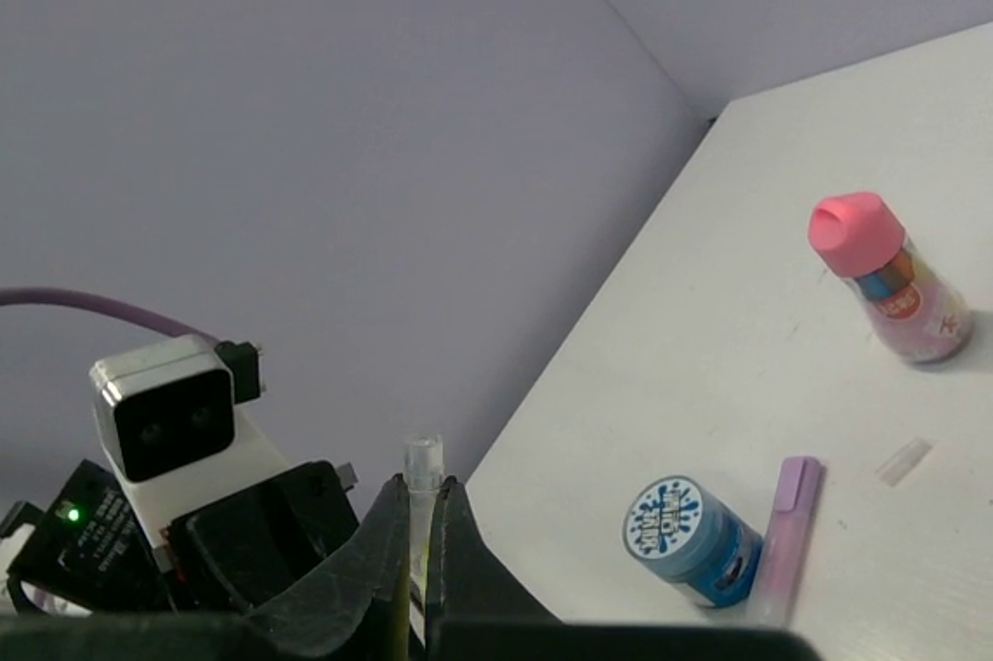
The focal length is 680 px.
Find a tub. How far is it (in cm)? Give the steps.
Location: (691, 543)
Opposite edges: (638, 498), (750, 588)
Span in the image = √((750 − 638)² + (588 − 498)²) = 144 px
Physical span ≈ 8.9 cm
Depth = focal length × physical span ÷ span in the image = 680 × 8.9 ÷ 144 = 42.0 cm
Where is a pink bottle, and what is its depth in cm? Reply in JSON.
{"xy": [893, 287], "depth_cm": 39.4}
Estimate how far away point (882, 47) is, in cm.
64.4
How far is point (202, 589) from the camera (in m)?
0.23
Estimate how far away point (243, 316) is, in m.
0.72
